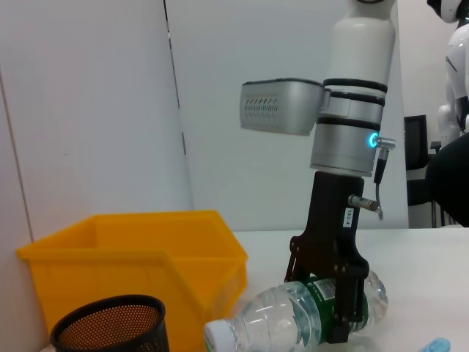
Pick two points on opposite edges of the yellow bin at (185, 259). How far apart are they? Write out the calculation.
Actual size ≈ 23.3 cm
Edge pixels: (35, 287), (245, 279)
Size in pixels = √((245 − 35)² + (287 − 279)²) = 210 px
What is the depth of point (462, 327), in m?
0.45
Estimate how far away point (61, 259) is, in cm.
46.8
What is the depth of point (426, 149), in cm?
256.6
